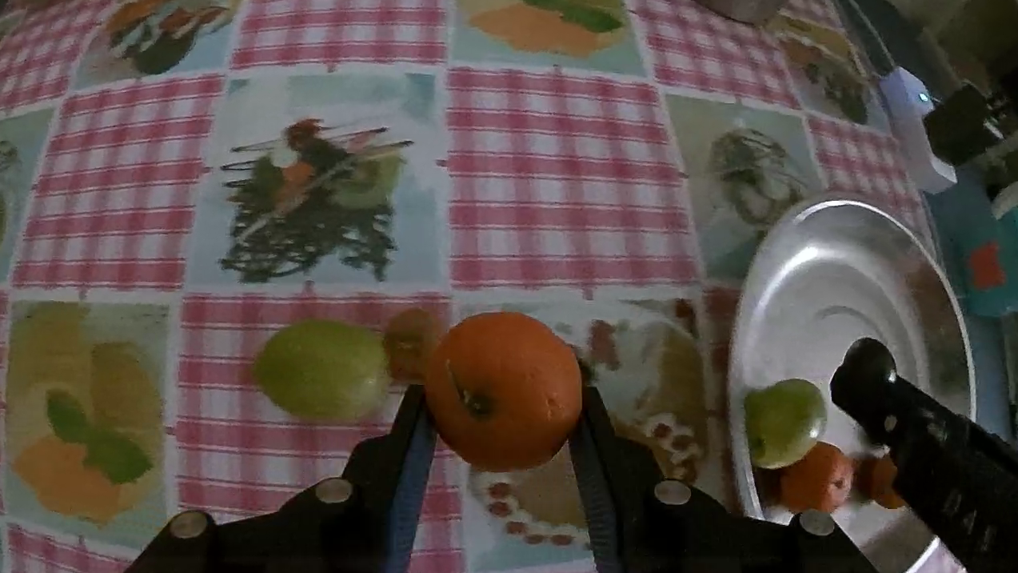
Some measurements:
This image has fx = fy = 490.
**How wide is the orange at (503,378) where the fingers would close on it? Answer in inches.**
1.3 in

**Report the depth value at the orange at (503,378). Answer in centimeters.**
9.6 cm

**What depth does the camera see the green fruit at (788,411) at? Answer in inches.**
7.1 in

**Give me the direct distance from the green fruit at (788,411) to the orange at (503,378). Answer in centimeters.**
15.6 cm

